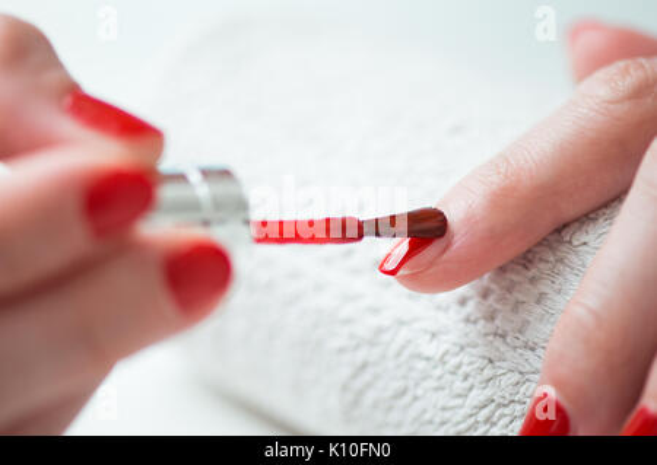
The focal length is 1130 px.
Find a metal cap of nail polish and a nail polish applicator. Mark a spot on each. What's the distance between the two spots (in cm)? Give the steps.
Metal cap of nail polish: at (203, 203), depth: about 17.3 cm
Nail polish applicator: at (234, 217), depth: about 17.5 cm
Offset in the image plane: about 0.5 cm
Depth offset = 17.5 - 17.3 = 0.2 cm
Total distance = sqrt(offset in the image plane^2 + depth offset^2) = sqrt(0.5^2 + 0.2^2) = 0.5 cm
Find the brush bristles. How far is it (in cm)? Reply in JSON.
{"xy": [408, 225], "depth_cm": 22.4}
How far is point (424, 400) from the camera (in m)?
0.266
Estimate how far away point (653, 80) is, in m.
0.244
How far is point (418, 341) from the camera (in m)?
0.267
